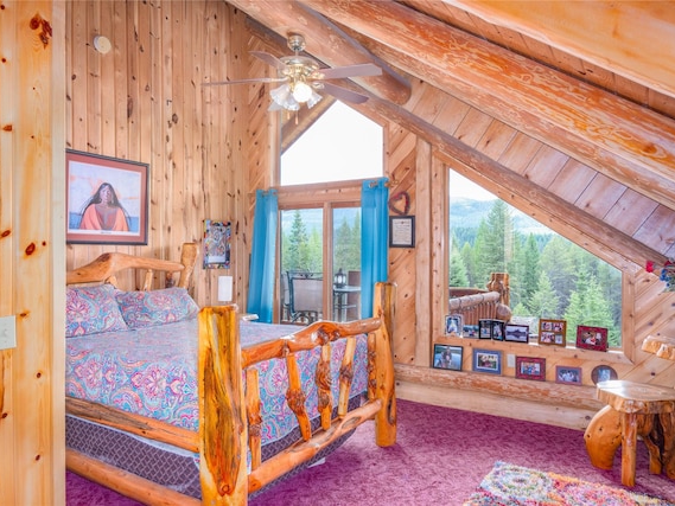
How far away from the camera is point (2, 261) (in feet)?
5.45

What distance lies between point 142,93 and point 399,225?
9.31ft

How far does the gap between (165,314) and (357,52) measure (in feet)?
8.65

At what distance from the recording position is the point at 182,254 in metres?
4.96

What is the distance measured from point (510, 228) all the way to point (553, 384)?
1.39 metres

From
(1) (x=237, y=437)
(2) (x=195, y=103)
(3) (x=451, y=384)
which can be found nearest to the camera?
(1) (x=237, y=437)

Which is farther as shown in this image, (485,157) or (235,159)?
(235,159)

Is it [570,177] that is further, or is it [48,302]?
[570,177]

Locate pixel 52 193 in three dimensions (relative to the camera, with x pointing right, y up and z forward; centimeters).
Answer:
(-106, 22, 181)

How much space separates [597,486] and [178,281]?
3.95 m

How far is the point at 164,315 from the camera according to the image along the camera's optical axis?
164 inches

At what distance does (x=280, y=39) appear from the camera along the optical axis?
5.70m

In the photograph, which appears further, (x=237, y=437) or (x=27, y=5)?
(x=237, y=437)

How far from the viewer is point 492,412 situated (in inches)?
169

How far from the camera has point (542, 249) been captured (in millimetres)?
4229

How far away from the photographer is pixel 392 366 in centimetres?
350

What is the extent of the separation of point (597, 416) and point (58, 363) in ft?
10.2

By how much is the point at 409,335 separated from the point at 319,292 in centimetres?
126

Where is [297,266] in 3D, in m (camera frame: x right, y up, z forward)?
(-0.48, -0.15, 5.74)

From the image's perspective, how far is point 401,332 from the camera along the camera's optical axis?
484 centimetres

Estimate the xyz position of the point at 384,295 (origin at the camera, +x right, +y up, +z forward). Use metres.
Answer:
(0.35, -0.31, 3.57)

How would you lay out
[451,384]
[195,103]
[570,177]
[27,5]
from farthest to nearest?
[195,103]
[451,384]
[570,177]
[27,5]

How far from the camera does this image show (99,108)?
4.37 metres
